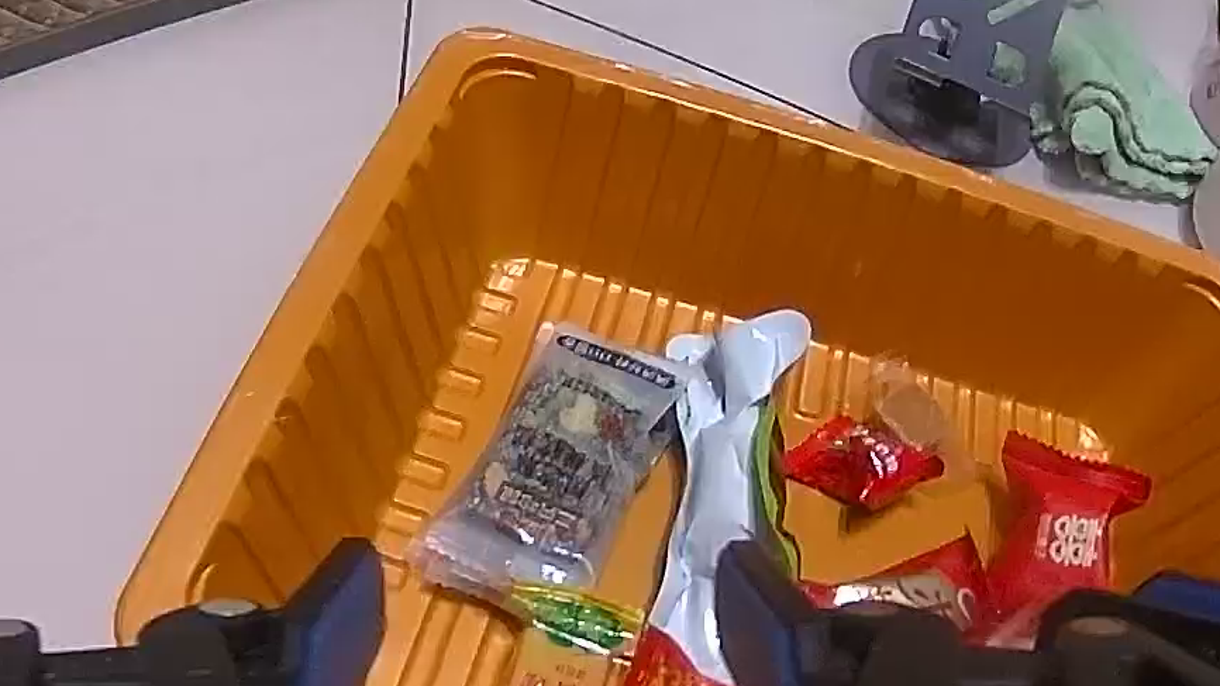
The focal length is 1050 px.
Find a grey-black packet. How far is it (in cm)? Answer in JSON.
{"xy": [544, 464], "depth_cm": 27.0}
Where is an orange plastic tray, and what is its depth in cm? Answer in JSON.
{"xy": [650, 147], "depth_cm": 31.5}
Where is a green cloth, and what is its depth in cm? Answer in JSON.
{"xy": [1115, 104], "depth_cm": 39.8}
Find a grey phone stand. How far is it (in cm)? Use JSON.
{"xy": [974, 34], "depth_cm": 38.6}
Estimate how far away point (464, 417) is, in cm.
30.4
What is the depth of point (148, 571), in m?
0.192
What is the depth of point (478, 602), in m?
0.266
